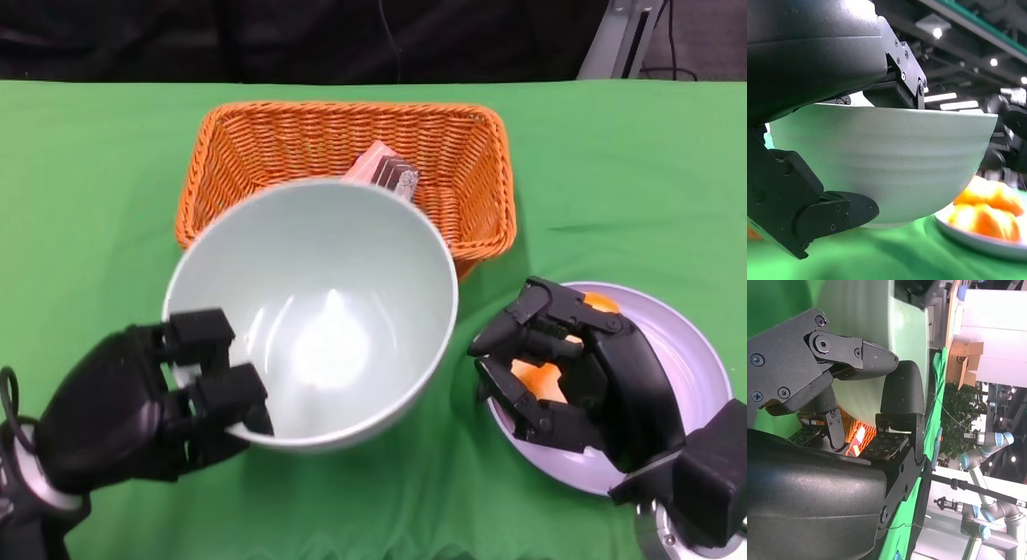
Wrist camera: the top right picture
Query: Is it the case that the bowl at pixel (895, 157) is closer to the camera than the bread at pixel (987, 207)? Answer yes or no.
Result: Yes
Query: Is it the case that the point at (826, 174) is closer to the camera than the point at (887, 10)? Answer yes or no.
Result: Yes
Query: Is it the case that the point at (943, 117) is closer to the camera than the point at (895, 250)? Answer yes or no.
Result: Yes
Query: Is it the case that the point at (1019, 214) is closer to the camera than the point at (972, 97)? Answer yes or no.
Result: Yes
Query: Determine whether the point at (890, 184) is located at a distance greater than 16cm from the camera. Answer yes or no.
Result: No
